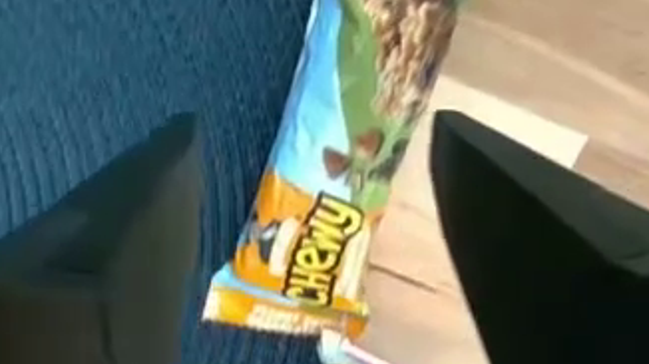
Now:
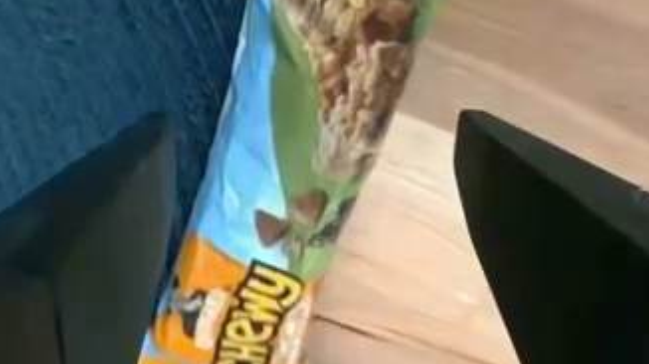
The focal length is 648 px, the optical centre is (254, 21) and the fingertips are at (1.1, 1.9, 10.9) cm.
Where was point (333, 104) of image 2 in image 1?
[388, 55]
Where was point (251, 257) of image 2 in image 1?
[319, 189]
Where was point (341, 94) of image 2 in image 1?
[395, 46]
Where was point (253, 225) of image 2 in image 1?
[321, 160]
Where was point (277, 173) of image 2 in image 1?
[341, 115]
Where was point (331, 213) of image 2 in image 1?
[387, 151]
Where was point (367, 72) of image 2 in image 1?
[416, 28]
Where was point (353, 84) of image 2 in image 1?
[405, 38]
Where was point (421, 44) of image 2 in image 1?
[461, 10]
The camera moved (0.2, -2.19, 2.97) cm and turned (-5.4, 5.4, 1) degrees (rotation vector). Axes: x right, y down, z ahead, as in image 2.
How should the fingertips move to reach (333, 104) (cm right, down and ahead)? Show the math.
Match in image 1: (388, 55)
Lens distortion: small
Corrected for the turn = (388, 55) rotated by (5.4, -5.4, -1) degrees = (325, -8)
Shift in y = -8 - 104 = -112 px
Pixels from centre = -8 - 21 = -29 px
Depth = (focal length * move down - pixels from centre * move ahead) / shift = (648 * (-2.19) - (-29) * 2.97) / (-112) = (-1419.12 - (-86.13)) / (-112) = -1332.99 / (-112) = 11.9 cm
Right of the camera = (x - centre x) * depth / focal length = (333 - 254) * 11.9 / 648 = 1.5 cm
Down from the camera = (y - centre y) * depth / focal length = (104 - 21) * 11.9 / 648 = 1.5 cm
From the fingertips = (right, down, depth) - fingertips = (1.5, 1.5, 11.9) - (1.1, 1.9, 10.9) = (0.4, -0.4, 1.0) cm
Between the fingers? maybe
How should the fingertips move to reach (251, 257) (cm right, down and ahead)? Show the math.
Match in image 1: (319, 189)
Lens distortion: small
Corrected for the turn = (319, 189) rotated by (5.4, -5.4, -1) degrees = (259, 124)
Shift in y = 124 - 257 = -133 px
Pixels from centre = 124 - 21 = 103 px
Depth = (focal length * move down - pixels from centre * move ahead) / shift = (648 * (-2.19) - 103 * 2.97) / (-133) = (-1419.12 - 305.91) / (-133) = -1725.03 / (-133) = 13.0 cm
Right of the camera = (x - centre x) * depth / focal length = (251 - 254) * 13.0 / 648 = -0.1 cm
Down from the camera = (y - centre y) * depth / focal length = (257 - 21) * 13.0 / 648 = 4.7 cm
From the fingertips = (right, down, depth) - fingertips = (-0.1, 4.7, 13.0) - (1.1, 1.9, 10.9) = (-1.2, 2.8, 2.1) cm
Between the fingers? no
